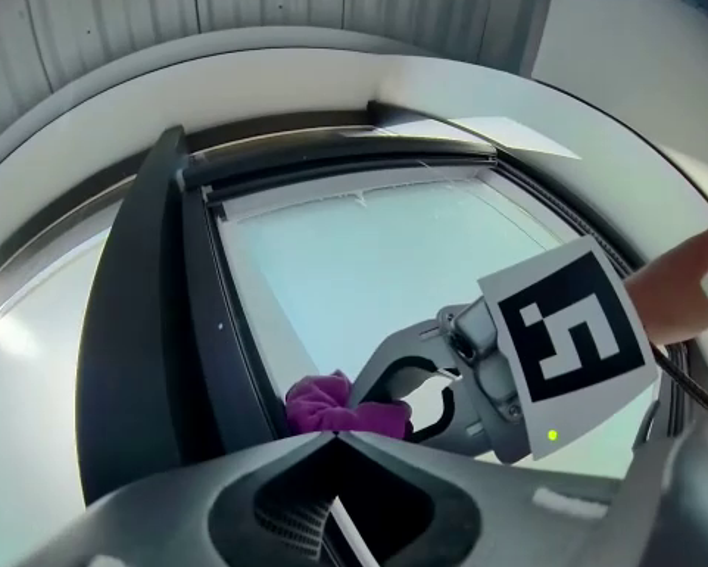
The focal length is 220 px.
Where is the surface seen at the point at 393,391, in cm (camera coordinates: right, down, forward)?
(3.2, 8.1, 15.5)

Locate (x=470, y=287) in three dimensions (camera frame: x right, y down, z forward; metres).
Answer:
(0.183, 0.003, 0.334)

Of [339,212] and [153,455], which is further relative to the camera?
[339,212]

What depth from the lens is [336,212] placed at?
1.369 ft

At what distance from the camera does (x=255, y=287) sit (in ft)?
0.900

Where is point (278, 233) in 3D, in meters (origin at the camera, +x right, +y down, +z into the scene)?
(-0.122, -0.085, 0.357)

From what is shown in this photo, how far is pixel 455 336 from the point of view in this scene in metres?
0.123

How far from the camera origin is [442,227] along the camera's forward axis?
17.07 inches

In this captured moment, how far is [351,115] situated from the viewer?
1.018m

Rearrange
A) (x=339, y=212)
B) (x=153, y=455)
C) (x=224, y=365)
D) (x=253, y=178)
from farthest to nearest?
(x=339, y=212), (x=253, y=178), (x=224, y=365), (x=153, y=455)

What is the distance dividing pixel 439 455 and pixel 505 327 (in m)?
0.064

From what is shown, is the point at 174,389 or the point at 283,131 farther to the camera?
the point at 283,131

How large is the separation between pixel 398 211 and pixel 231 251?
320mm

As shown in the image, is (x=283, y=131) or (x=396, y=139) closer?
(x=396, y=139)

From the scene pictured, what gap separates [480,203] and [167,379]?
0.690 metres

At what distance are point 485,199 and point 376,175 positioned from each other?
334 millimetres

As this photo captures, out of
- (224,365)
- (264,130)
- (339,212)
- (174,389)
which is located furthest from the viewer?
(264,130)

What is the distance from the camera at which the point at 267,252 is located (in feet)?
1.059

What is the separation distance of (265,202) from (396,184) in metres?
0.309

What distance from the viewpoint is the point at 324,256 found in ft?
1.088

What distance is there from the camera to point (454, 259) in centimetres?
37.2

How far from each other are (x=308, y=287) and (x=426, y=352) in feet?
0.616

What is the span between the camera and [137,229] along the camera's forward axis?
17.1 cm
